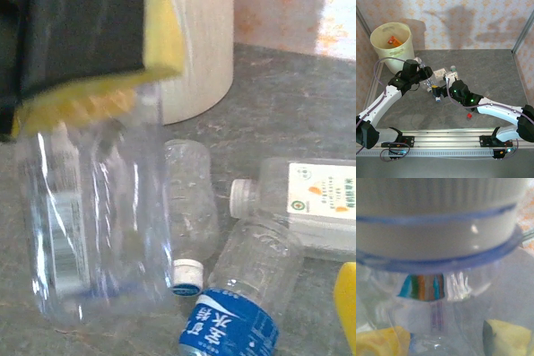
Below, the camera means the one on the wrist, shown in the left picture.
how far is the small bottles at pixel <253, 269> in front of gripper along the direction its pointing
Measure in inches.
Approximately 5.3 inches
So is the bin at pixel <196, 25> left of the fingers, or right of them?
Right
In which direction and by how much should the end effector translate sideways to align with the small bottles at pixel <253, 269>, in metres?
0.072 metres right
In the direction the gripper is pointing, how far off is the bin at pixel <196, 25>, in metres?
Approximately 0.368 metres
